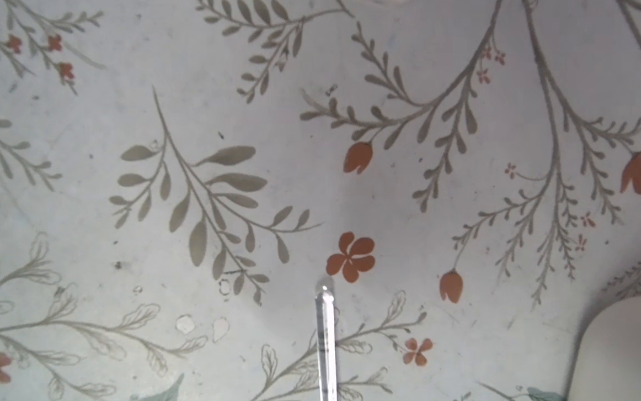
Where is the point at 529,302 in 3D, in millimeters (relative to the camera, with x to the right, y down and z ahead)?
(78, 37, 146)

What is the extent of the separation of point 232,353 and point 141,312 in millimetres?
34

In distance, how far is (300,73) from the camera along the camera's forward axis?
0.112 meters

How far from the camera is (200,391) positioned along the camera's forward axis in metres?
0.125

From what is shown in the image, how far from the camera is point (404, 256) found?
131 mm

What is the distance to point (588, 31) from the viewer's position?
128mm

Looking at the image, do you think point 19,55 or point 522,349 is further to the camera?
point 522,349

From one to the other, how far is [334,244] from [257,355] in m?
0.046

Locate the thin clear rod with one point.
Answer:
[326,370]

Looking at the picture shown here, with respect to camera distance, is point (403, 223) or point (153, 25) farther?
point (403, 223)

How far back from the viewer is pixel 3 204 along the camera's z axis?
0.100 meters

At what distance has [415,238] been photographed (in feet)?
0.427

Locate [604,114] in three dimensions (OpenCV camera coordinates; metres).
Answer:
(0.092, -0.025, 0.135)

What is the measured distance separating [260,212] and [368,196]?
0.116ft

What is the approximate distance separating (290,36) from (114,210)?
71 millimetres

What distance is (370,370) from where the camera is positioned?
0.137 meters

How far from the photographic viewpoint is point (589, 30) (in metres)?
0.128

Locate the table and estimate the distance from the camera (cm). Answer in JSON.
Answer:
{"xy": [12, 199], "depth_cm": 10.0}
